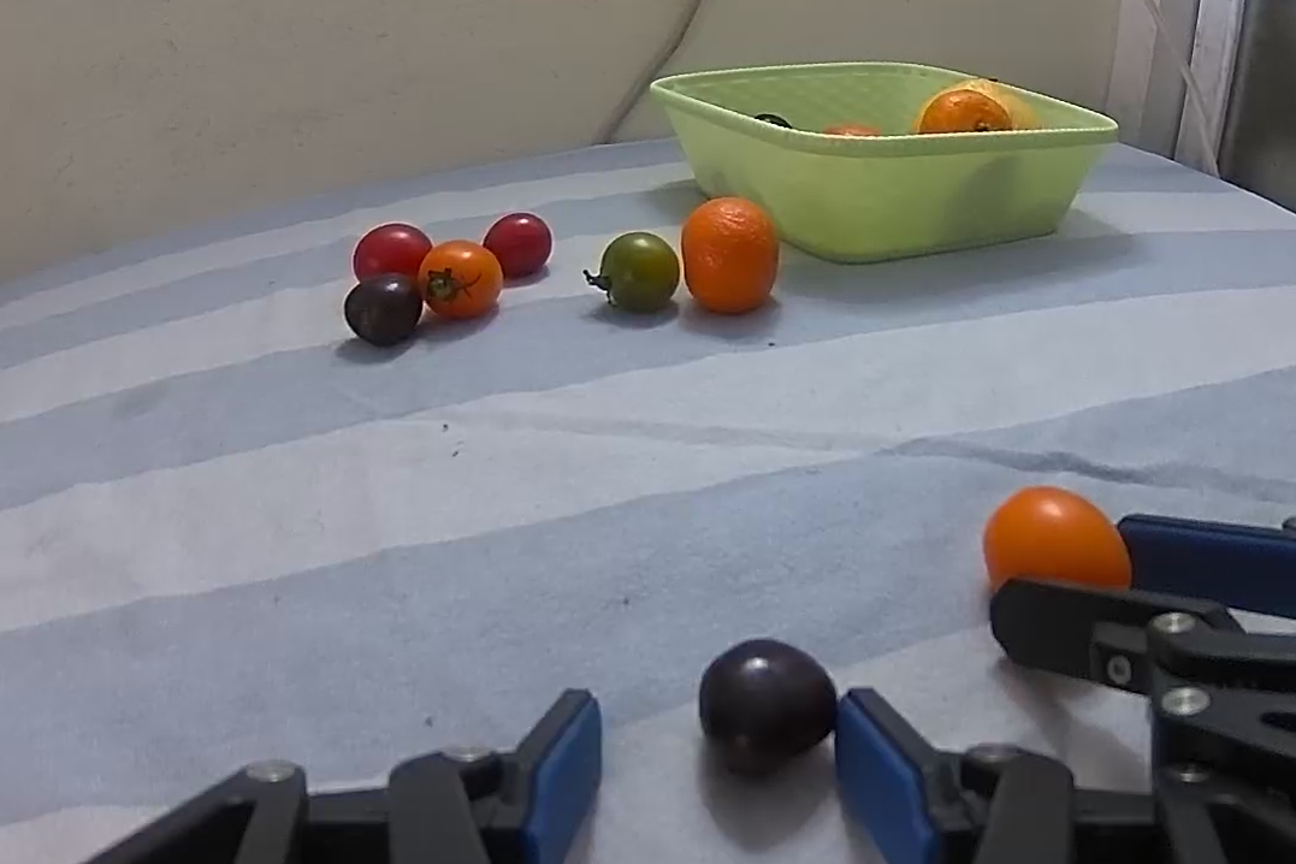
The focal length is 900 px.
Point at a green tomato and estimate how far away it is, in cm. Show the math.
Location: (640, 271)
Opposite edges: (609, 245), (670, 305)
Span in pixels = sqrt((670 - 609)^2 + (305 - 245)^2) = 86 px
Real span: about 2.9 cm
Distance = focal length * real span / span in pixels = 900 * 2.9 / 86 = 30.3 cm
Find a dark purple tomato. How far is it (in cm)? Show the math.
Location: (764, 722)
Opposite edges: (706, 738), (823, 668)
Span in pixels = sqrt((823 - 706)^2 + (738 - 668)^2) = 136 px
Real span: about 2.3 cm
Distance = focal length * real span / span in pixels = 900 * 2.3 / 136 = 15.2 cm
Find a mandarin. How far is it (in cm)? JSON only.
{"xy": [731, 253], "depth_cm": 27.5}
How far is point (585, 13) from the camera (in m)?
0.47
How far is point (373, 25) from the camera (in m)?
0.42
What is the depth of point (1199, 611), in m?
0.13
